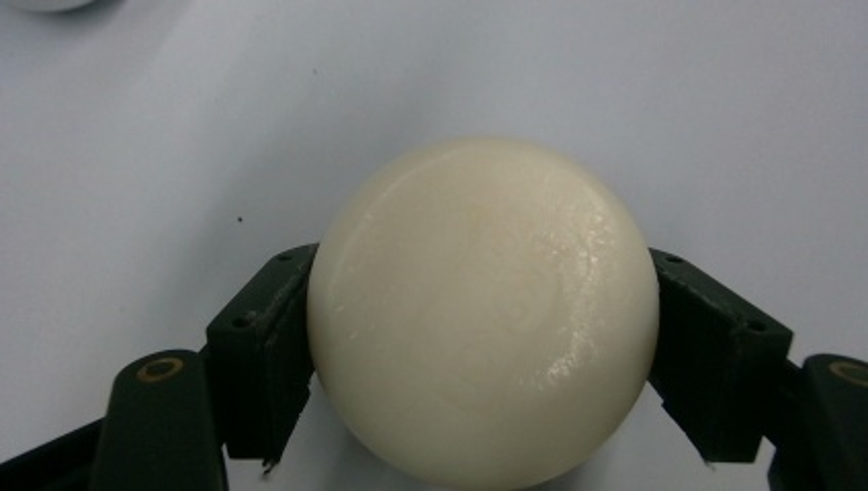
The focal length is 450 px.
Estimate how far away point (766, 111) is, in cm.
12.5
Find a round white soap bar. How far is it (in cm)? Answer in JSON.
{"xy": [484, 291], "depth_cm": 7.3}
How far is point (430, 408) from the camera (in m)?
0.07
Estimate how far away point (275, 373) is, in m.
0.07
